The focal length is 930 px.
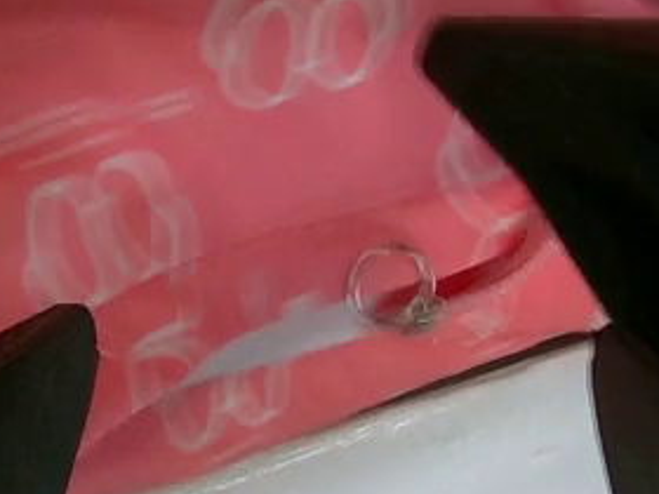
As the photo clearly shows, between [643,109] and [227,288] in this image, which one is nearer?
[643,109]

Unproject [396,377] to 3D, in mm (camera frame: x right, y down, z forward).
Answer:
(20, 38, 267)

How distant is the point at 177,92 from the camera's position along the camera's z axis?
0.591ft

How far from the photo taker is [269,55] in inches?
7.20

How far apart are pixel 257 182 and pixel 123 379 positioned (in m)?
0.051

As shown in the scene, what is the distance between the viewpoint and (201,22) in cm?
17.3

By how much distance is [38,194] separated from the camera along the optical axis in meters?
0.179

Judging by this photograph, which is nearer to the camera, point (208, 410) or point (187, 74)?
point (187, 74)

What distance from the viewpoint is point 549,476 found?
1.212ft

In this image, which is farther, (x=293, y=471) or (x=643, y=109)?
(x=293, y=471)

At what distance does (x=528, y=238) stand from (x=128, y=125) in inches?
4.54

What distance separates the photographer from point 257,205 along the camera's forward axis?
20.3 cm

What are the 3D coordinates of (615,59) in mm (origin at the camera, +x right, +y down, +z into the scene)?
(40, -26, 127)

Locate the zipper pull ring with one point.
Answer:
(394, 285)

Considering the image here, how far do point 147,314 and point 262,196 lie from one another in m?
0.035

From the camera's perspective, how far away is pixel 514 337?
30.5cm

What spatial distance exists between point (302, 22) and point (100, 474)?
10.7 centimetres

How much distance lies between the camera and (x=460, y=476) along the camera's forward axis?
1.096 ft
